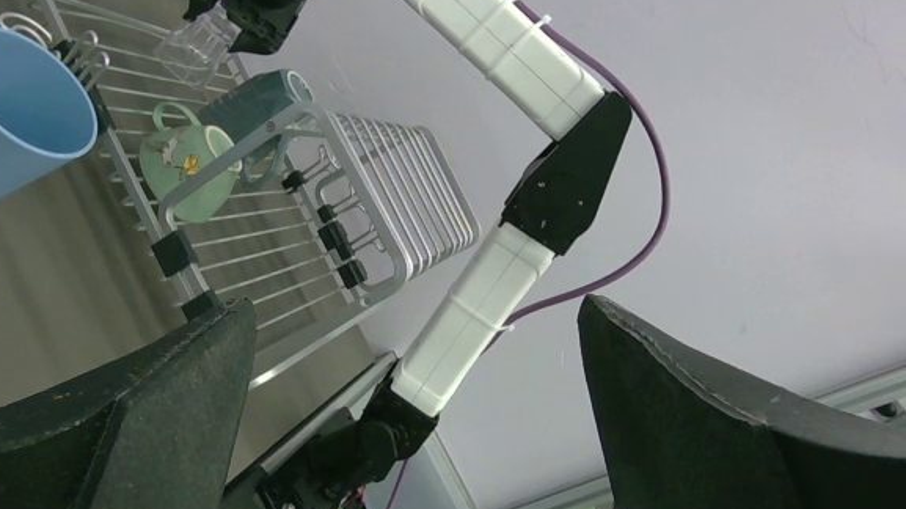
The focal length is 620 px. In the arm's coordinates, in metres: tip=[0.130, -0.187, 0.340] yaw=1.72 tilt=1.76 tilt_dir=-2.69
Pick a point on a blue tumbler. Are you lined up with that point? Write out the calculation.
Blue tumbler: at (3, 143)
Where the gripper would land, going straight down: below the image
Gap right in the image ≈ -0.099 m
Gap up in the image ≈ 0.186 m
Image right, in the arm's axes = (cos(yaw), sin(yaw)) = (cos(1.72), sin(1.72)) = (-0.149, 0.989)
Image up, in the arm's axes = (-sin(yaw), cos(yaw)) = (-0.989, -0.149)
Move = gap right * image right + gap up * image up = -0.099 * (-0.149, 0.989) + 0.186 * (-0.989, -0.149) = (-0.169, -0.126) m
New position = tip + move = (0.130, -0.187) + (-0.169, -0.126) = (-0.039, -0.313) m
Length of the move = sqrt((-0.169)^2 + (-0.126)^2) = 0.211 m
Lined up (within 0.02 m)? 0.211 >= 0.02, so no
